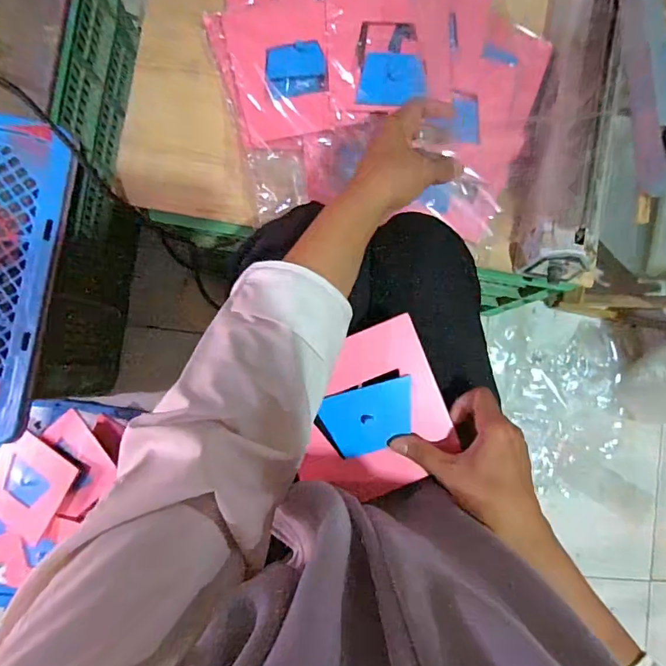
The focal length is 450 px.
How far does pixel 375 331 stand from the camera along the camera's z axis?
0.378 meters

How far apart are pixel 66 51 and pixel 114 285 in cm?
33.3

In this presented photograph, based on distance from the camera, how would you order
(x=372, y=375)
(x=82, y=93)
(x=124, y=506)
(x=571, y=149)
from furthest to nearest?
(x=82, y=93)
(x=571, y=149)
(x=372, y=375)
(x=124, y=506)

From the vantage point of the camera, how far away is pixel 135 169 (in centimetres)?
54.9

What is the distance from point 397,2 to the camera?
20.39 inches

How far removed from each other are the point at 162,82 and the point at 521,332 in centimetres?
71.4

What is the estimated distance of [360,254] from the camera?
37.1cm

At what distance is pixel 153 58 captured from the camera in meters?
0.563

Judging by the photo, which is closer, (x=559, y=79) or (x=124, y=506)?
(x=124, y=506)

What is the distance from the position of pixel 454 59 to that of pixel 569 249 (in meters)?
0.259

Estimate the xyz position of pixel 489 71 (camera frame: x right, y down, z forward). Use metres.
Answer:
(0.187, -0.306, 0.517)

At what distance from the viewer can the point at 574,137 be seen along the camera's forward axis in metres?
0.491

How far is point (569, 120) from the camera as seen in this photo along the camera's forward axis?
50.3 cm

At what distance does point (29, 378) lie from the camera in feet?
1.749

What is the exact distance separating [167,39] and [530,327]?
747 millimetres

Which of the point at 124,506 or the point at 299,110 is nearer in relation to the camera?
the point at 124,506

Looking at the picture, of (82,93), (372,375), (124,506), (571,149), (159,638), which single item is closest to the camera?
(159,638)

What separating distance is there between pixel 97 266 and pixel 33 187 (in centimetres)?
19.1

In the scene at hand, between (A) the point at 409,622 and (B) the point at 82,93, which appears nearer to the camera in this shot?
(A) the point at 409,622

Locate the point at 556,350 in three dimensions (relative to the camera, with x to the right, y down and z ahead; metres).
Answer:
(0.462, 0.036, 0.867)

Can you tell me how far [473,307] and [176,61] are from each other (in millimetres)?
456

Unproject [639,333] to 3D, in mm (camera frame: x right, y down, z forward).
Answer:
(645, 2, 867)

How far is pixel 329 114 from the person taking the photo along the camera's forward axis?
0.526 metres
